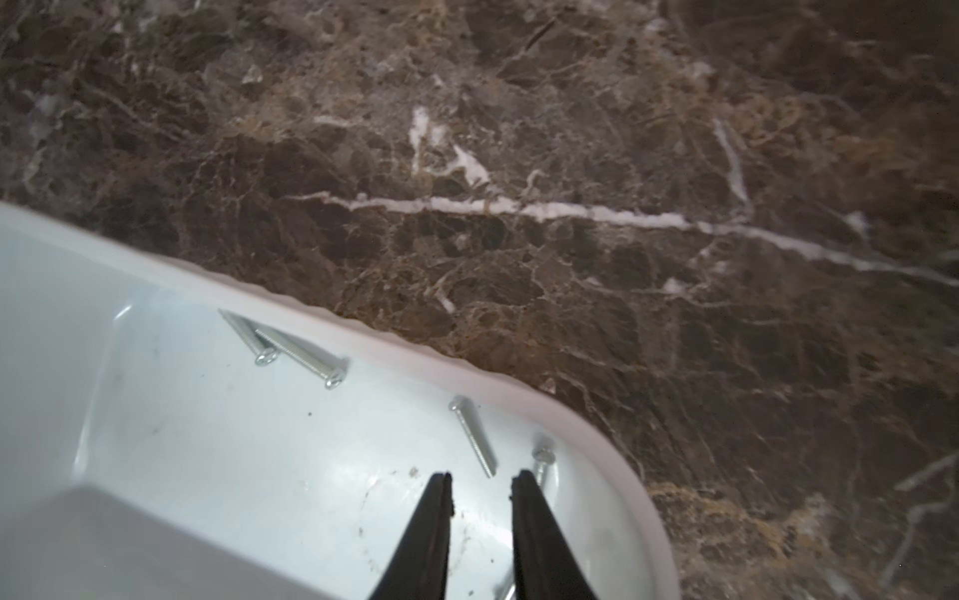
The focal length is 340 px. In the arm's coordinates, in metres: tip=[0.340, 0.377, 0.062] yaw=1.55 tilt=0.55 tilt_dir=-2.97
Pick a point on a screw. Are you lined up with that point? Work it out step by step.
Screw: pixel (331, 373)
Going straight down, the gripper lands at: (490, 439)
Error right in the image ≈ -0.071 m
Error up in the image ≈ 0.025 m
Image right, in the arm's axes = (cos(yaw), sin(yaw)) = (cos(1.55), sin(1.55)) = (0.021, 1.000)
Image up, in the arm's axes = (-sin(yaw), cos(yaw)) = (-1.000, 0.021)
Move = error right × image right + error up × image up = -0.071 × (0.021, 1.000) + 0.025 × (-1.000, 0.021) = (-0.026, -0.070) m
New position = tip + move = (0.340, 0.377) + (-0.026, -0.070) = (0.314, 0.307) m
Length of the move = √((-0.026)² + (-0.070)²) = 0.075 m
Lined up (within 0.02 m)? 0.075 ≥ 0.02, so no
